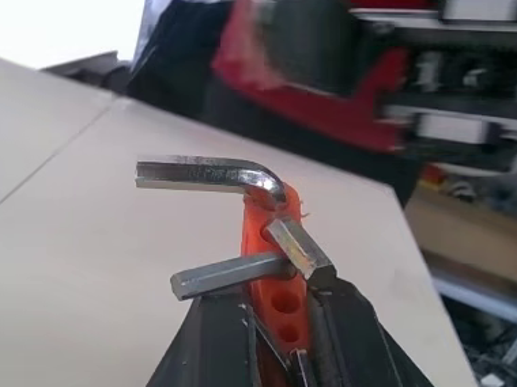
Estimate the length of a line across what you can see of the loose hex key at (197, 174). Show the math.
Real size ~ 2.6 cm
Edge pixels: (136, 167), (284, 185)
Size in the image = sqrt((284 - 136)**2 + (185 - 167)**2) = 149 px
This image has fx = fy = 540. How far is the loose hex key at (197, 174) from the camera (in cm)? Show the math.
Depth = focal length * real size / size in the image = 540 * 2.6 / 149 = 9.4 cm
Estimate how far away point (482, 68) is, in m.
0.149
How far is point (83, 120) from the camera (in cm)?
60.3
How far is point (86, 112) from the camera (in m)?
0.633
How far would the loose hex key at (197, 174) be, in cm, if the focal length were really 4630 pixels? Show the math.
Depth = focal length * real size / size in the image = 4630 * 2.6 / 149 = 80.8 cm
